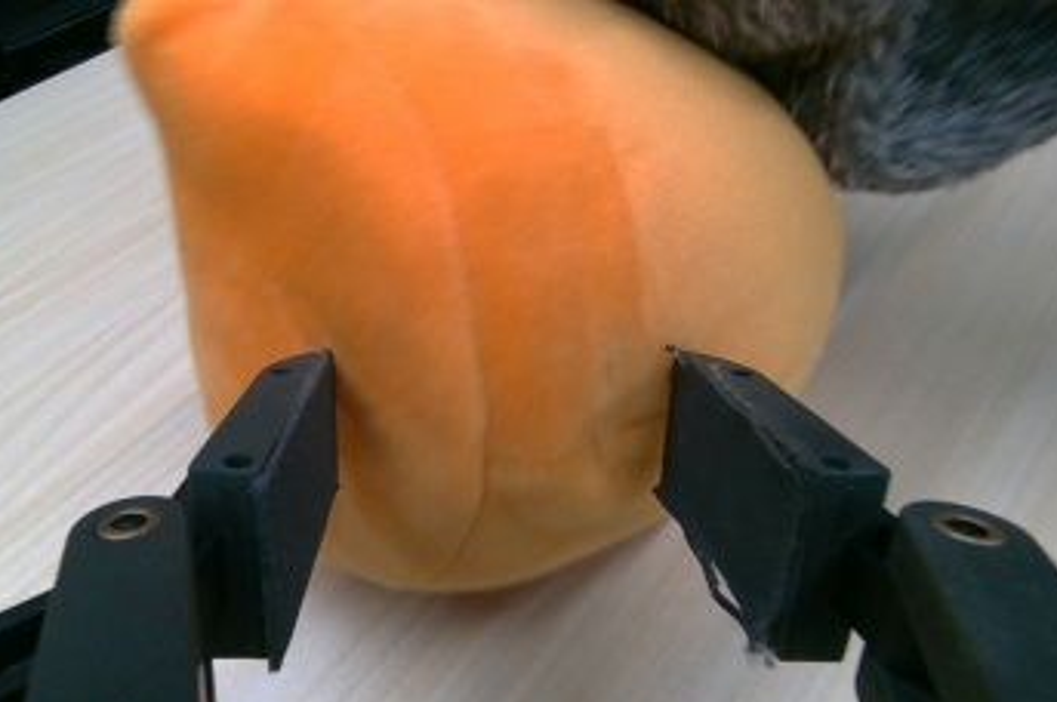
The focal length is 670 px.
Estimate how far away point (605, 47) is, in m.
0.131
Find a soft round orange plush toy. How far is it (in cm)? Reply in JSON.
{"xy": [497, 195], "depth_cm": 11.9}
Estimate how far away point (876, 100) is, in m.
0.139
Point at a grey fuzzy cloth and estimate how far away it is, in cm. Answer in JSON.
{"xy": [926, 84], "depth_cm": 13.7}
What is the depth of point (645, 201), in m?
0.123
